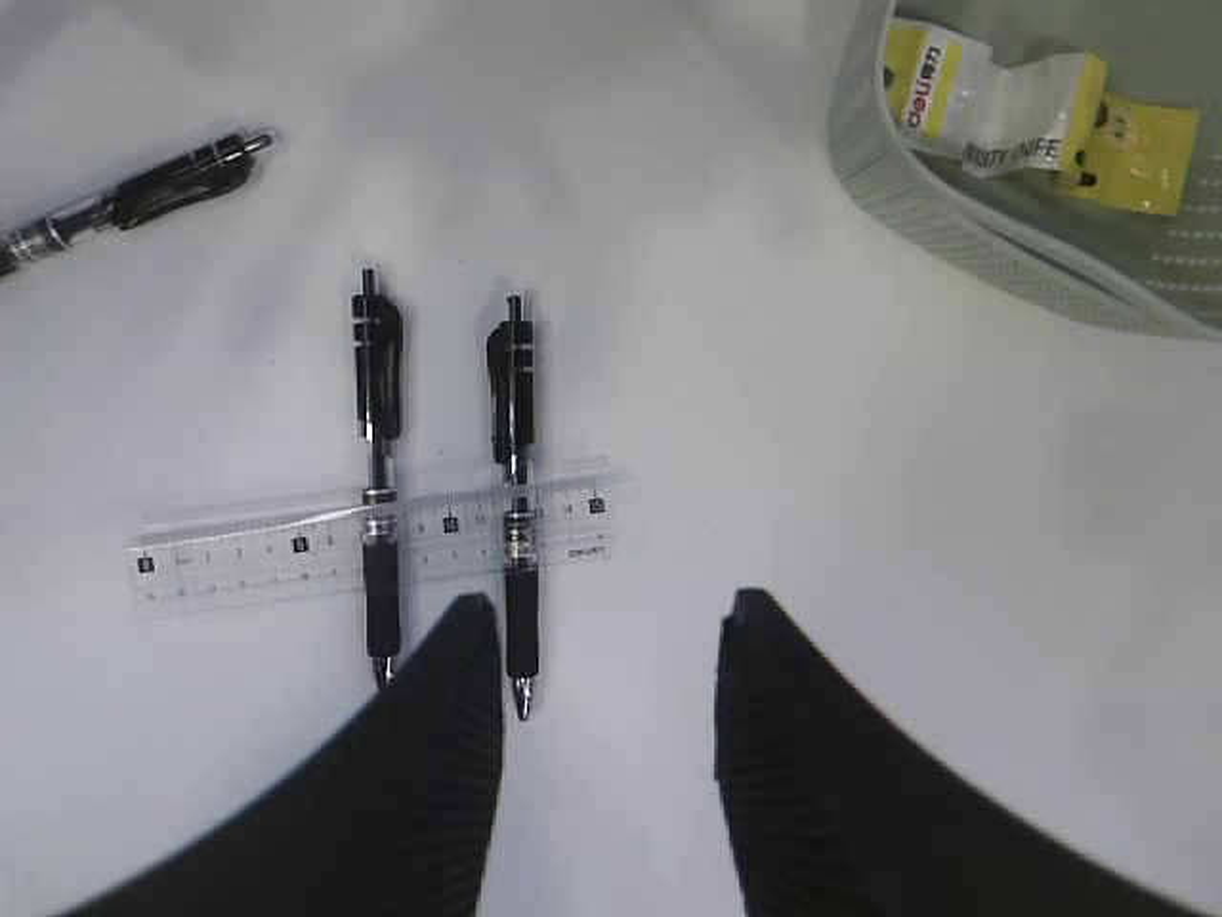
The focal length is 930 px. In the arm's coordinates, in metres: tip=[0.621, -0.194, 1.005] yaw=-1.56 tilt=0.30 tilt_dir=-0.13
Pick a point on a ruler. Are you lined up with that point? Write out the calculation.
Ruler: pixel (373, 539)
Where the gripper would land: (569, 415)
Gap right in the picture ~ -0.067 m
Gap up in the picture ~ -0.039 m
Picture right, in the arm's axes = (cos(yaw), sin(yaw)) = (cos(-1.56), sin(-1.56)) = (0.011, -1.000)
Picture up, in the arm's axes = (-sin(yaw), cos(yaw)) = (1.000, 0.011)
Move = gap right * picture right + gap up * picture up = -0.067 * (0.011, -1.000) + (-0.039) * (1.000, 0.011) = (-0.040, 0.067) m
Target = tip + move = (0.621, -0.194) + (-0.040, 0.067) = (0.581, -0.127) m
Distance to move = sqrt((-0.040)**2 + 0.067**2) = 0.078 m
Lined up (within 0.02 m)? 0.078 >= 0.02, so no
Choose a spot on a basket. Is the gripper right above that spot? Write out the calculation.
Basket: pixel (953, 213)
Where the gripper would land: (569, 415)
Gap right in the picture ~ 0.101 m
Gap up in the picture ~ 0.063 m
Picture right, in the arm's axes = (cos(yaw), sin(yaw)) = (cos(-1.56), sin(-1.56)) = (0.011, -1.000)
Picture up, in the arm's axes = (-sin(yaw), cos(yaw)) = (1.000, 0.011)
Move = gap right * picture right + gap up * picture up = 0.101 * (0.011, -1.000) + 0.063 * (1.000, 0.011) = (0.064, -0.100) m
Target = tip + move = (0.621, -0.194) + (0.064, -0.100) = (0.685, -0.294) m
Distance to move = sqrt(0.064**2 + (-0.100)**2) = 0.119 m
Lined up (within 0.02 m)? 0.119 >= 0.02, so no
